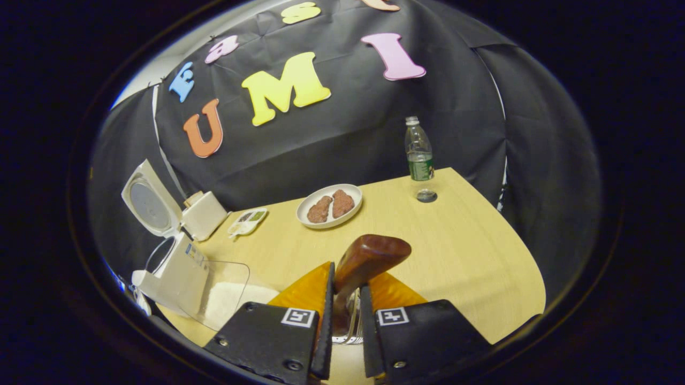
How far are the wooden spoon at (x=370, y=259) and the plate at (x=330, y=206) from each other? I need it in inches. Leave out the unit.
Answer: 16.7
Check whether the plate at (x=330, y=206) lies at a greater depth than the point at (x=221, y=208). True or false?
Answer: False
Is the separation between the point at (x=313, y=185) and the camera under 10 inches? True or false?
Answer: False
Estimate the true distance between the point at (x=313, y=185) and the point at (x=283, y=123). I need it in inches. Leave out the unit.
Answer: 12.2
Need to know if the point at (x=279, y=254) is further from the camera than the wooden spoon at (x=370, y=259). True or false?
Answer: True
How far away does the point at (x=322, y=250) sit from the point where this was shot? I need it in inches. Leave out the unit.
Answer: 13.7
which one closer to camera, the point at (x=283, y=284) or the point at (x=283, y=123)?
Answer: point at (x=283, y=284)
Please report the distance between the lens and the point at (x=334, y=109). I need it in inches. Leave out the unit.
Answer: 21.5
